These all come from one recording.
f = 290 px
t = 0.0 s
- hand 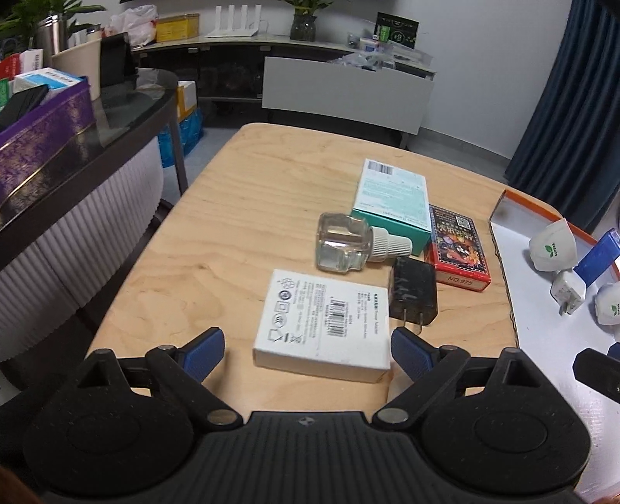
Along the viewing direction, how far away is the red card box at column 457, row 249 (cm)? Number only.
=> 23
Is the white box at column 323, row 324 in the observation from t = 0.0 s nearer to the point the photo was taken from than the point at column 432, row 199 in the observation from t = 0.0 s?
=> Yes
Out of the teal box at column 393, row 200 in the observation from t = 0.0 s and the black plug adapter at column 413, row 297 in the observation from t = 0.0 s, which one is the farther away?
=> teal box
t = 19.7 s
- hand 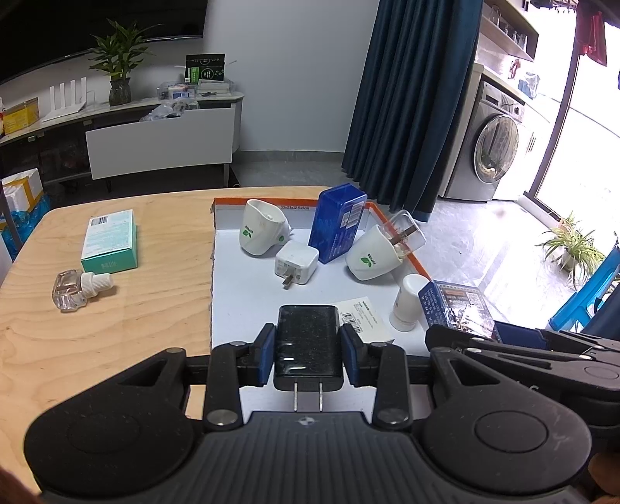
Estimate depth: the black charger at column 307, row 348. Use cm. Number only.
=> 14
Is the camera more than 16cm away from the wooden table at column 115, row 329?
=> Yes
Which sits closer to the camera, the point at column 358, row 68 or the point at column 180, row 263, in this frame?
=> point at column 180, row 263
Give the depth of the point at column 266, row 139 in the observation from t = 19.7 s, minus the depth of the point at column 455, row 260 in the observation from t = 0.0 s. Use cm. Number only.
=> 134
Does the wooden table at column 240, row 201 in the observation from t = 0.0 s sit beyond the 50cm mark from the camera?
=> No
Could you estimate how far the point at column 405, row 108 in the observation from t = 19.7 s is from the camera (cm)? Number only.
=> 113
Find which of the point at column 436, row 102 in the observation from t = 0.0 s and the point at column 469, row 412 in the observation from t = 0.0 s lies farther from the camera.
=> point at column 436, row 102 in the observation from t = 0.0 s
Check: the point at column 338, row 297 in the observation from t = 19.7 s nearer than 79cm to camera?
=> Yes
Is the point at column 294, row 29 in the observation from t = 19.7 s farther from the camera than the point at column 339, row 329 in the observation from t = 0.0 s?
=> Yes
